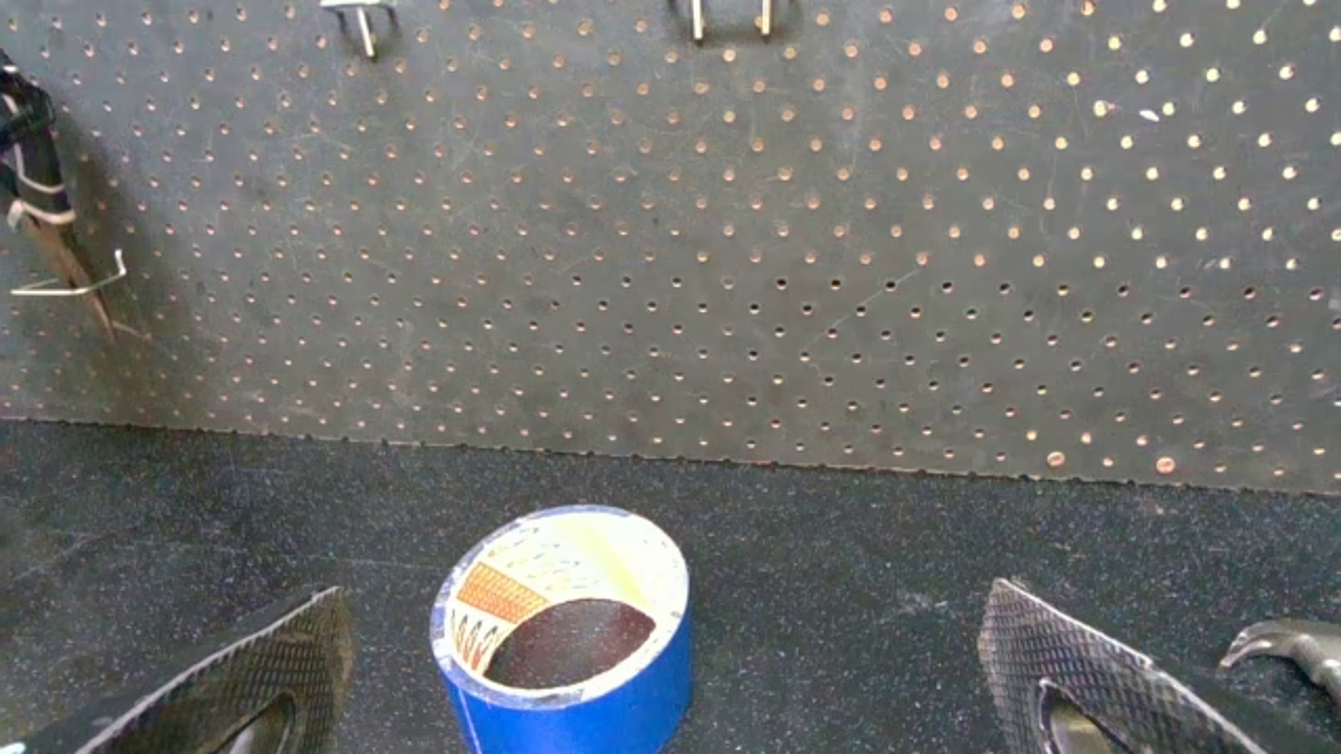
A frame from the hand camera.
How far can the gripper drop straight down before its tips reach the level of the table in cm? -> The tool tip's height over the table is 15.8 cm.
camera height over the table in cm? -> The lens's height over the table is 23.5 cm.
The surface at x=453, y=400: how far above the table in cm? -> Measured up from the table, the surface at x=453, y=400 is at 3.0 cm.
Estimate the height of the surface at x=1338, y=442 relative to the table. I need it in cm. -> The surface at x=1338, y=442 is 3.1 cm above the table.
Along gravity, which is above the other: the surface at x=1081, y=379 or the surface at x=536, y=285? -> The one that's higher is the surface at x=536, y=285.
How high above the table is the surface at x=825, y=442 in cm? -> Measured up from the table, the surface at x=825, y=442 is at 1.6 cm.
